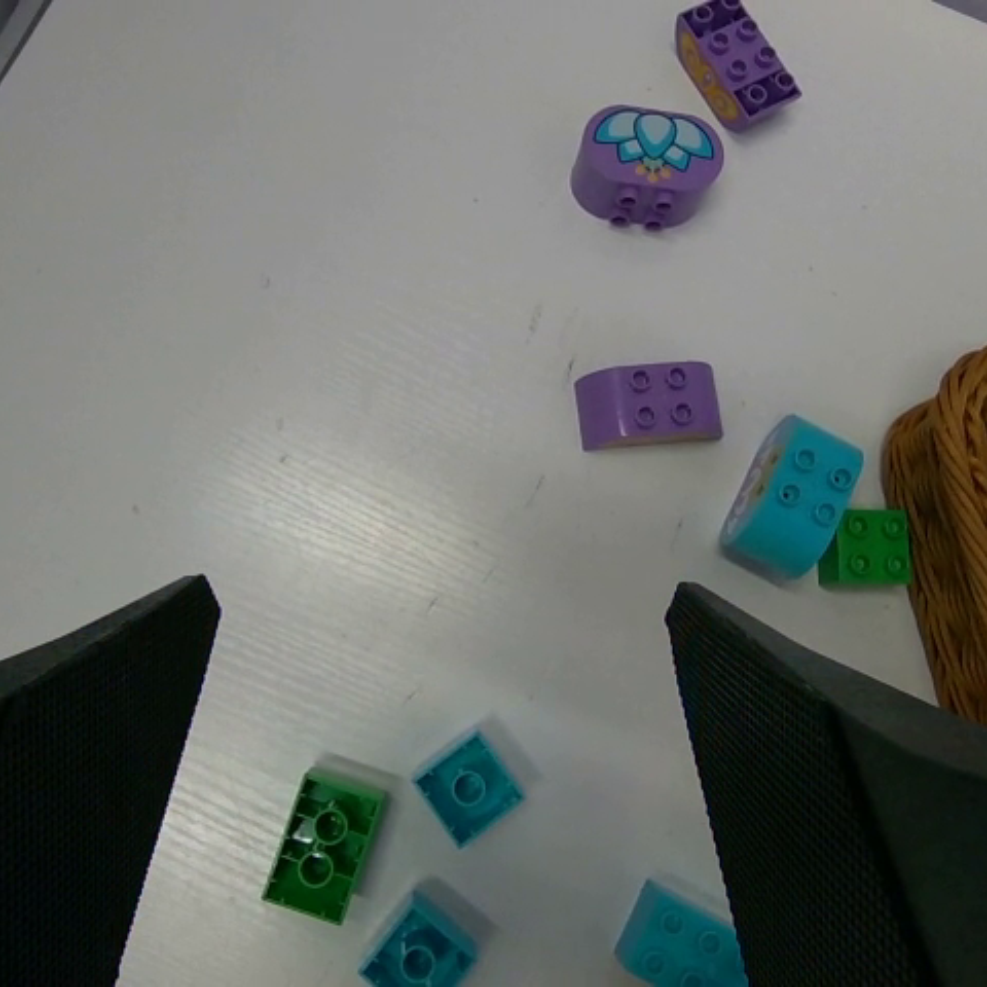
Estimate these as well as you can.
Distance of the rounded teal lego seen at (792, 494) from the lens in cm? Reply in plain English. The picture puts the rounded teal lego seen at (792, 494) at a depth of 31.6 cm.
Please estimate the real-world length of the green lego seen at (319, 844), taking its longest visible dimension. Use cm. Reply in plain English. The overall length of the green lego seen at (319, 844) works out to 5.1 cm.
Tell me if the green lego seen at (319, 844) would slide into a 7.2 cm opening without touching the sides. Yes
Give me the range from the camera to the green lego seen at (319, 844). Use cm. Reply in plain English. The distance from the camera to the green lego seen at (319, 844) comes out to 30.3 cm.
